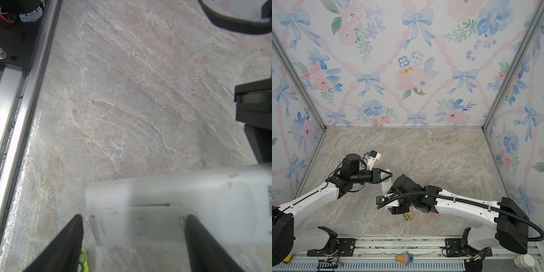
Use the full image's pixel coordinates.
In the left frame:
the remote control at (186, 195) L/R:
right
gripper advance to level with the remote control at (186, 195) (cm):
1
